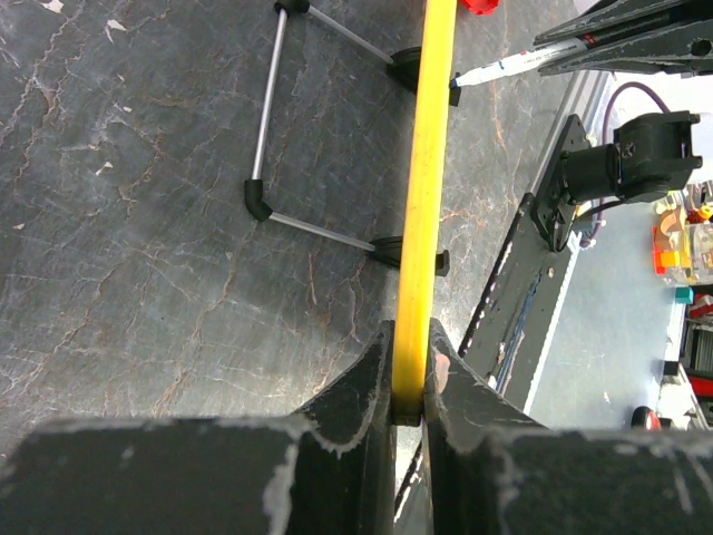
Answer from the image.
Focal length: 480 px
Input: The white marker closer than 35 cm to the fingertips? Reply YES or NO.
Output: YES
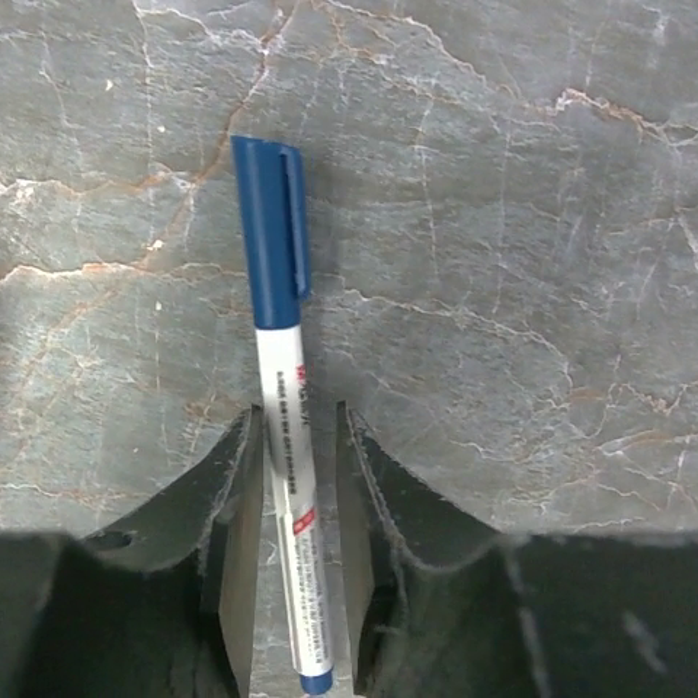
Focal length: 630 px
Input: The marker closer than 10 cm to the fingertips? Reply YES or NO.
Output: YES
